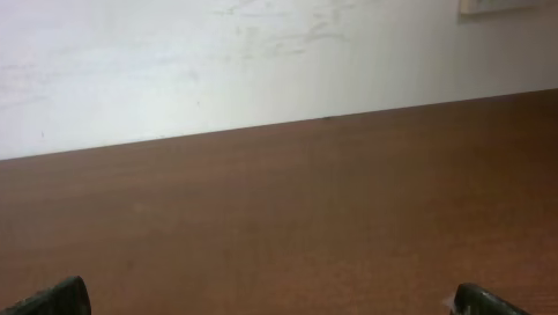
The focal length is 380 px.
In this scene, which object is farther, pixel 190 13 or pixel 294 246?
pixel 190 13

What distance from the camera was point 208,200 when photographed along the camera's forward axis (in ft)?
1.48

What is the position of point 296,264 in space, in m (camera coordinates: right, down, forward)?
(0.016, 0.098, 0.344)

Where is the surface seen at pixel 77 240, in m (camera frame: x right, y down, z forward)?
(-0.222, 0.091, 0.407)

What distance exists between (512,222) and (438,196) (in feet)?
0.24

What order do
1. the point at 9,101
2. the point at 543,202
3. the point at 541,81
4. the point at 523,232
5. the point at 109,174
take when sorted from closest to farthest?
the point at 523,232
the point at 543,202
the point at 109,174
the point at 9,101
the point at 541,81

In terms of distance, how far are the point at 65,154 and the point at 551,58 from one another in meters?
0.82

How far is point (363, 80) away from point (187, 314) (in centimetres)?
45.2

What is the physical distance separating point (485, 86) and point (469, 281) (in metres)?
0.44

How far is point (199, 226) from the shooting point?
408 mm

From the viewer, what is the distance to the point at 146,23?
54.4cm

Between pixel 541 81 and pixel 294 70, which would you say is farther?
pixel 541 81

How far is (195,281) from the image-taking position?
336 millimetres

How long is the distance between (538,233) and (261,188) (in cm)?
28.8

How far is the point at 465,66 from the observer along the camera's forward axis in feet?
2.03

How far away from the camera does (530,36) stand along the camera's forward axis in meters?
0.60

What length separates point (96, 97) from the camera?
0.59 meters

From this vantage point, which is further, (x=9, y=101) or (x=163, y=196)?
(x=9, y=101)

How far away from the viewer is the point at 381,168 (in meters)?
0.48

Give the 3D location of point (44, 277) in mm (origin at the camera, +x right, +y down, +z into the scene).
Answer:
(-230, 117, 360)

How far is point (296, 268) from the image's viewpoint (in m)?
0.34

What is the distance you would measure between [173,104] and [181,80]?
0.143ft

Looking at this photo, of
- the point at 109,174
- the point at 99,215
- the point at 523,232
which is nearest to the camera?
the point at 523,232
